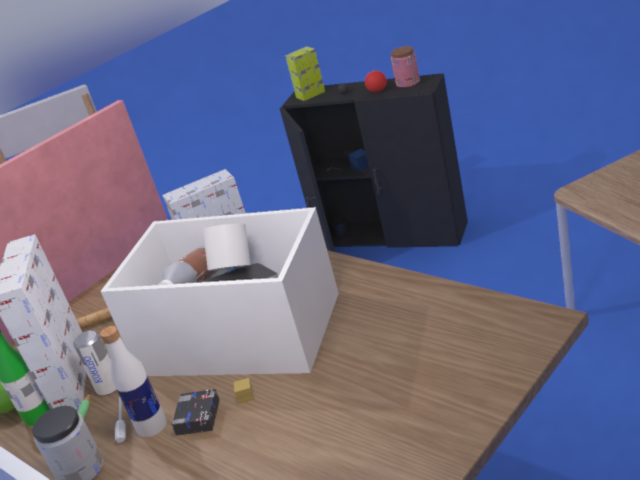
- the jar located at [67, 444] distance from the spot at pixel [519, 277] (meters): 1.87
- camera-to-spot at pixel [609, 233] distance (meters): 2.97
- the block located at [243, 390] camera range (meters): 1.53
